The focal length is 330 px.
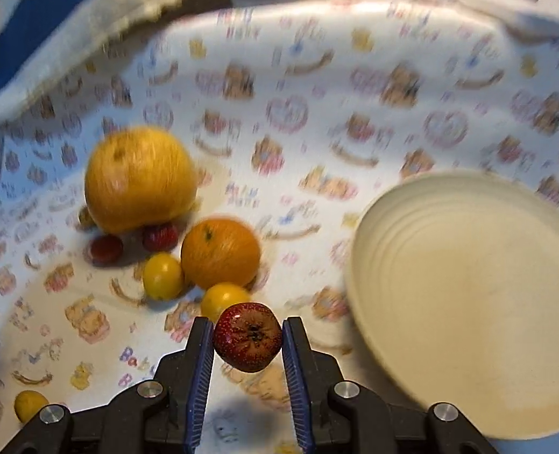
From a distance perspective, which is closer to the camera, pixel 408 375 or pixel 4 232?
pixel 408 375

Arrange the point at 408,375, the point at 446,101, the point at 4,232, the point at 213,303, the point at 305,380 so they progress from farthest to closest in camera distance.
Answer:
the point at 4,232 > the point at 446,101 > the point at 213,303 > the point at 408,375 > the point at 305,380

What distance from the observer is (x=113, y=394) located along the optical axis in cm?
15.1

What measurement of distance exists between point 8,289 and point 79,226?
0.094 m

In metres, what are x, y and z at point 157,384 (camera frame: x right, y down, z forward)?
(-0.030, 0.039, 0.071)

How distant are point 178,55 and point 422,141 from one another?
213mm

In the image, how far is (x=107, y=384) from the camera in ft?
0.513

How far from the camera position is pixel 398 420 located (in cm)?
6.8

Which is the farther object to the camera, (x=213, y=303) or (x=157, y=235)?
(x=157, y=235)

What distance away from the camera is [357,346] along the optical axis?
16.5 cm

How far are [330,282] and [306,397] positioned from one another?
12.8 cm

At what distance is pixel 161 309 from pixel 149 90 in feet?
0.685

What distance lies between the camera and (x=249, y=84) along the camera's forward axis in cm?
25.4

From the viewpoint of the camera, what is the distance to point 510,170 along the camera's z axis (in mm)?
229

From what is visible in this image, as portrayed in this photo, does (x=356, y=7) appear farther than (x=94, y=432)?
Yes

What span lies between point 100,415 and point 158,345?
120 millimetres

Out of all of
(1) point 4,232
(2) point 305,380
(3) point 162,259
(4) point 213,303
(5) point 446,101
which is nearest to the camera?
(2) point 305,380

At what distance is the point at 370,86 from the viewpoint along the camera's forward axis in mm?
229

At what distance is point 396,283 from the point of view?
188mm

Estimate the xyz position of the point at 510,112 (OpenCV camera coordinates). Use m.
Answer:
(0.182, -0.090, 0.201)

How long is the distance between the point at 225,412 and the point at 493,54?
0.936ft

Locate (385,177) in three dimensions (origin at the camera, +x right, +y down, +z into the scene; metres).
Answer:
(0.089, -0.042, 0.265)

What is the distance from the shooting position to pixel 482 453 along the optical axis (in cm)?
4.9
